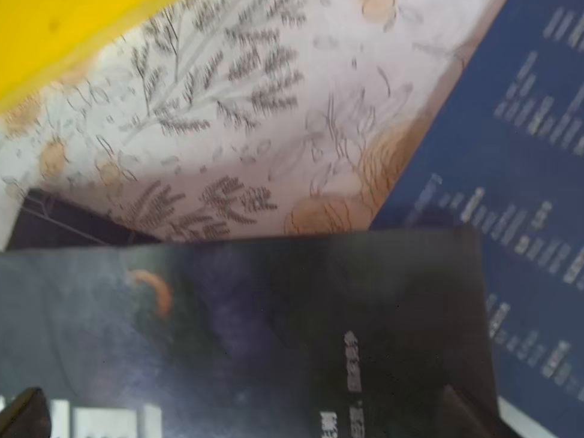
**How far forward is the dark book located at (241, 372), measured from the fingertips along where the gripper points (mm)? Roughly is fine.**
30 mm

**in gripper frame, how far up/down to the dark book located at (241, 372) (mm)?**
23 mm down

